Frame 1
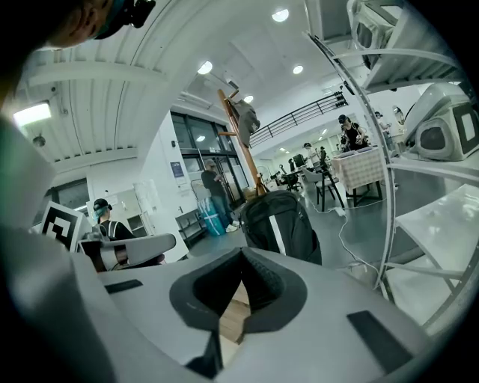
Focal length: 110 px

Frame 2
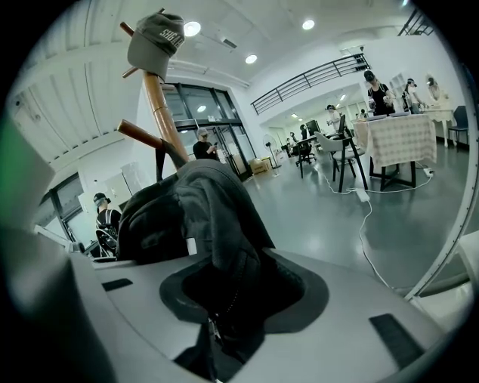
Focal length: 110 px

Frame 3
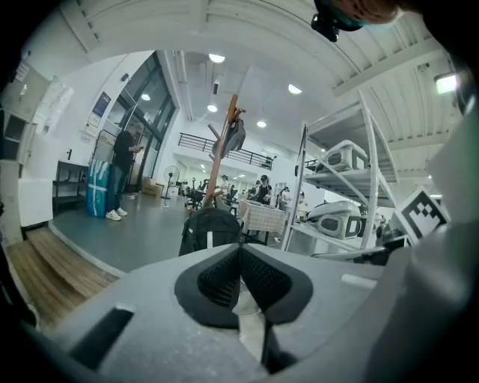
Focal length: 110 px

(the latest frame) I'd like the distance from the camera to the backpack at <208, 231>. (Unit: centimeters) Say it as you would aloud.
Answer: forty-two centimetres
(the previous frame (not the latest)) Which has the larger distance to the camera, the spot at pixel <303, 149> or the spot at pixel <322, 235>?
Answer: the spot at pixel <303, 149>
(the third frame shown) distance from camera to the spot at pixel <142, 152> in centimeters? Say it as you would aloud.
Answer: three hundred twenty-three centimetres
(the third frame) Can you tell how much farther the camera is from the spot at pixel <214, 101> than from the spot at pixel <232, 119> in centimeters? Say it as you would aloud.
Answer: three hundred seventy-nine centimetres
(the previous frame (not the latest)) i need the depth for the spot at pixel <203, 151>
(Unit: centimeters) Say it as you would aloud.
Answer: one hundred ninety-eight centimetres
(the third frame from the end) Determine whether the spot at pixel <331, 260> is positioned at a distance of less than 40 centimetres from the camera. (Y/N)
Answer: N
